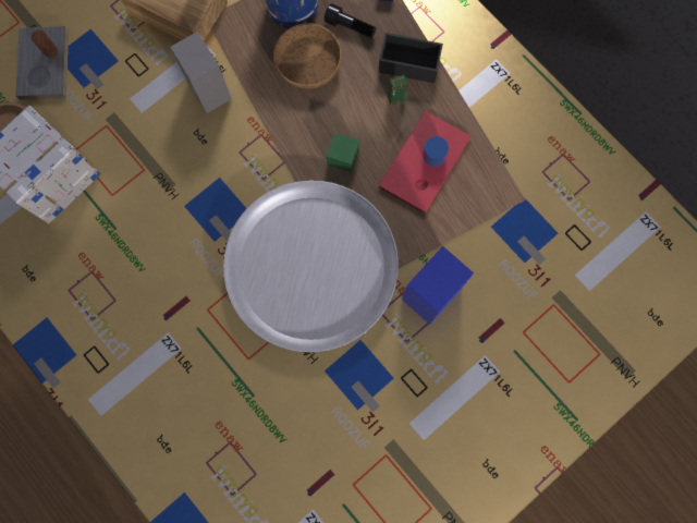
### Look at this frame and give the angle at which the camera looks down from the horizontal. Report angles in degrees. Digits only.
78

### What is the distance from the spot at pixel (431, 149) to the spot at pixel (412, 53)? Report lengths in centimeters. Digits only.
14.5

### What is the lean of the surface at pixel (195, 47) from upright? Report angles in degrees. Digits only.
90

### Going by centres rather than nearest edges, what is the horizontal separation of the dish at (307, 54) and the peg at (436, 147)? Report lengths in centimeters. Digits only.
20.1

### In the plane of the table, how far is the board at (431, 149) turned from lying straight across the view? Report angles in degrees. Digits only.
59

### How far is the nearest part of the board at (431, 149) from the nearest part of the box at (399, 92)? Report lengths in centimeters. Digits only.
2.9

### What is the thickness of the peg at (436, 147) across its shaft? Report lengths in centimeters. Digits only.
2.9

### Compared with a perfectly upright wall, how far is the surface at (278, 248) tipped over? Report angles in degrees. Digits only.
90

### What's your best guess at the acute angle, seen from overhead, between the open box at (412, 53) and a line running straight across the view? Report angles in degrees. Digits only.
12

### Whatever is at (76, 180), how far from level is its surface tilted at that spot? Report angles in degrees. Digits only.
90

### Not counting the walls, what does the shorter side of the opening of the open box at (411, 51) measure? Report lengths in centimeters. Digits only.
3.3

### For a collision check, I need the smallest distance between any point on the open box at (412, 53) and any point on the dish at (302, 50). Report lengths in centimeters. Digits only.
4.7

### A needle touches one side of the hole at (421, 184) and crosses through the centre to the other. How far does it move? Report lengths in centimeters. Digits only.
1.6

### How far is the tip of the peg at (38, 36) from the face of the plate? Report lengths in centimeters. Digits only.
3.8

